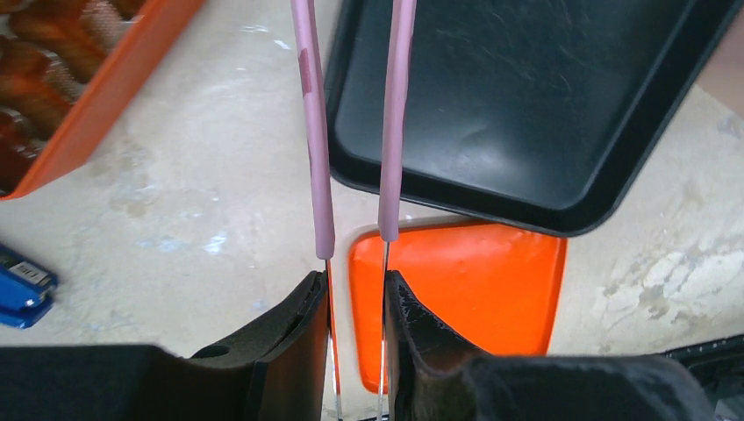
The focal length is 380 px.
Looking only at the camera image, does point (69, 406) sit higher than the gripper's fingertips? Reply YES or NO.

NO.

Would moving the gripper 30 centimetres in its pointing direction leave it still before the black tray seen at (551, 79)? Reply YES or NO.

NO

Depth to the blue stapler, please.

Seen from the camera, the blue stapler lies at a depth of 27.9 centimetres.

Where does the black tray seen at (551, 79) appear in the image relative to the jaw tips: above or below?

The black tray seen at (551, 79) appears above the jaw tips in the image.

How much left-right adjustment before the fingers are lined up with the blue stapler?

The lateral move that lines the hand up with the blue stapler is 25.4 centimetres to the left.

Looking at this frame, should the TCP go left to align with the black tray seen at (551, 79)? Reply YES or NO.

NO

